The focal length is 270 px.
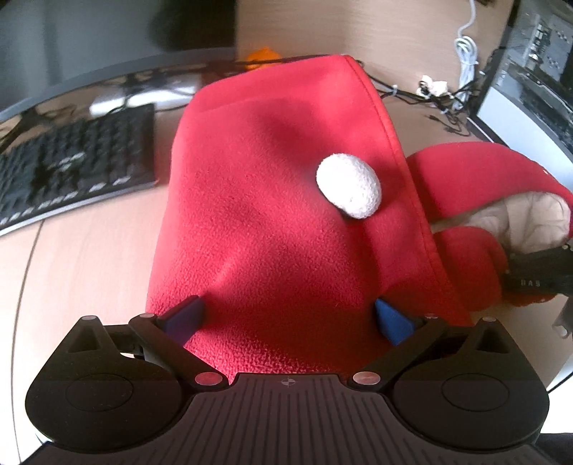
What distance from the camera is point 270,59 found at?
35.2 cm

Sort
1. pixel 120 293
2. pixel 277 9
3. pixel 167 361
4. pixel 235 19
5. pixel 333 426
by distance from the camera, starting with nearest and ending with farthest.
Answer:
pixel 333 426 < pixel 167 361 < pixel 120 293 < pixel 235 19 < pixel 277 9

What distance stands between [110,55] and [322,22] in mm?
326

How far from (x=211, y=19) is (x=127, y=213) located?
0.232 meters

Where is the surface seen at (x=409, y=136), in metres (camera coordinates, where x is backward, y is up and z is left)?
(-0.370, 0.164, -0.190)

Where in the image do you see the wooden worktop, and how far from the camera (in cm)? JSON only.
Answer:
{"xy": [89, 258], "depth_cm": 19.1}

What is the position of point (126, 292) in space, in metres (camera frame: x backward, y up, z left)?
(-0.180, -0.038, 0.122)

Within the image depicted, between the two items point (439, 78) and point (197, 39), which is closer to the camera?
point (197, 39)

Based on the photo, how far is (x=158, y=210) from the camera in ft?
0.756

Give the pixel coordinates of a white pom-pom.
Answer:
[348,190]

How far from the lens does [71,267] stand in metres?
0.183

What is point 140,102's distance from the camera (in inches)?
12.86

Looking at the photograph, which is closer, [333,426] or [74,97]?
[333,426]

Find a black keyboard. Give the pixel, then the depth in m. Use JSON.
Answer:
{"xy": [68, 161], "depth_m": 0.218}

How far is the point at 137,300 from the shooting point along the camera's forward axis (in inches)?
7.00

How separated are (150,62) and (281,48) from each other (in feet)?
0.737

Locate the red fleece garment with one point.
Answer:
[271,200]

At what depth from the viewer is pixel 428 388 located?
0.176ft

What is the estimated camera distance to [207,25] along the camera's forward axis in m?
0.226

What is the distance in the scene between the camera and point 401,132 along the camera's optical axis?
14.62 inches

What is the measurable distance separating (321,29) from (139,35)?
288 mm
